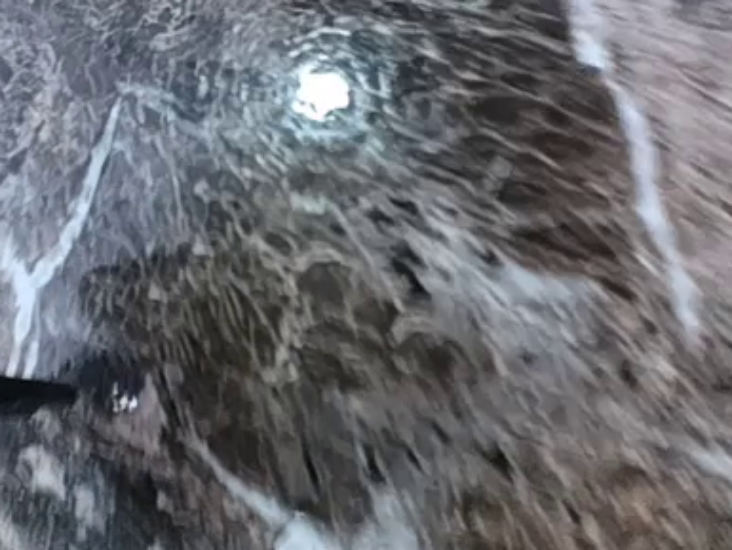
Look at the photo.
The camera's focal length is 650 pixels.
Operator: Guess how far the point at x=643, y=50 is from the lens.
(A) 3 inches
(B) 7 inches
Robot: (A) 3 inches
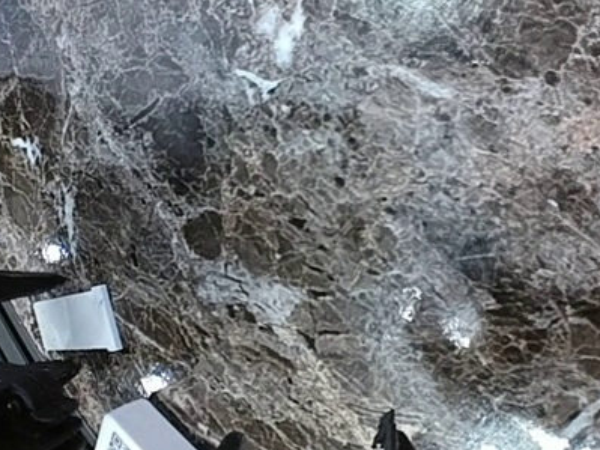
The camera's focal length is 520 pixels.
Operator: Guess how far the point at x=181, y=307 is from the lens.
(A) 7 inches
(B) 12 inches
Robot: (A) 7 inches
